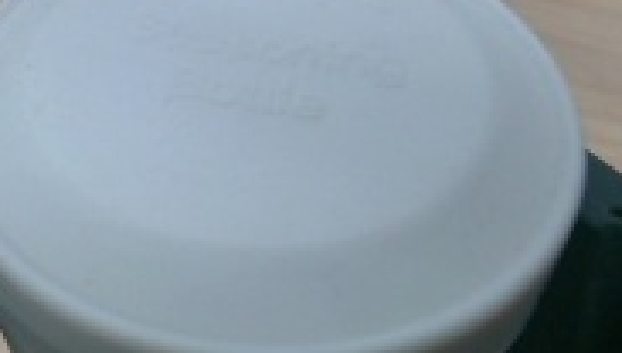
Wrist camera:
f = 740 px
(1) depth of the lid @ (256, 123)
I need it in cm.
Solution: 7.2 cm
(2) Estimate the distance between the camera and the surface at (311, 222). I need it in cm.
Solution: 6.6 cm
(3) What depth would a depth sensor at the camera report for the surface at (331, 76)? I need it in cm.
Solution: 7.8 cm
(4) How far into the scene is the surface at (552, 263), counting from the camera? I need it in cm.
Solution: 7.0 cm
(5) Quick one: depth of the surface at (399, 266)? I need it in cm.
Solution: 6.5 cm
